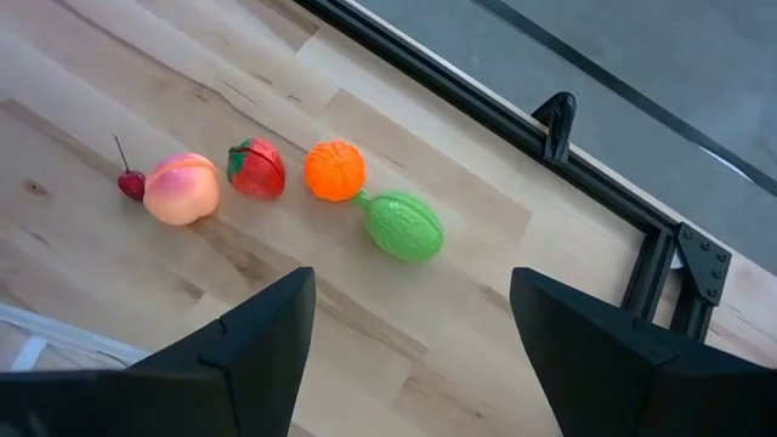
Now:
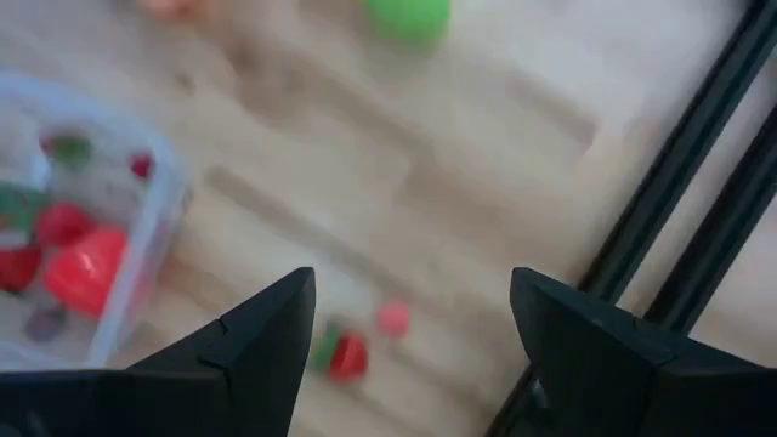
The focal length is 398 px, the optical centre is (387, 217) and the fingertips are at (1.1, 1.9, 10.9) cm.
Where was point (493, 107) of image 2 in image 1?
[473, 315]
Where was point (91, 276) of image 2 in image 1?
out of view
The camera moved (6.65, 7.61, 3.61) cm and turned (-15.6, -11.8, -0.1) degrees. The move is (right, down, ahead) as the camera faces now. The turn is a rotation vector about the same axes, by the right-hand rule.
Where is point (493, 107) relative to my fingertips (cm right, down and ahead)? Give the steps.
Same point in image 1: (473, 315)
Lens distortion: small
Without the rotation = (473, 315) rotated by (15.6, 11.8, 0.1) degrees = (560, 207)
Shift in y = 207 - 107 = 100 px
Pixels from centre = 207 - 217 = -10 px
Depth = (focal length * move down - pixels from centre * move ahead) / shift = (398 * 7.61 - (-10) * 3.61) / 100 = (3028.78 - (-36.1)) / 100 = 3064.88 / 100 = 30.6 cm
Right of the camera = (x - centre x) * depth / focal length = (493 - 387) * 30.6 / 398 = 8.1 cm
Down from the camera = (y - centre y) * depth / focal length = (107 - 217) * 30.6 / 398 = -8.5 cm
From the fingertips = (right, down, depth) - fingertips = (8.1, -8.5, 30.6) - (1.1, 1.9, 10.9) = (7.0, -10.4, 19.7) cm
Is that point where the fingertips would close? no
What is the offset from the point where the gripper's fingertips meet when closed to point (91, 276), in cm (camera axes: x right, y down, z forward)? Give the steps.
Same point in image 1: out of view, so can't triangulate
Estimated depth ~ 24.6 cm
Right of the camera ~ -18.6 cm
Down from the camera ~ 3.7 cm
From the fingertips = (right, down, depth) - fingertips = (-18.6, 3.7, 24.6) - (1.1, 1.9, 10.9) = (-19.7, 1.8, 13.7) cm
Is that point where the fingertips would close? no
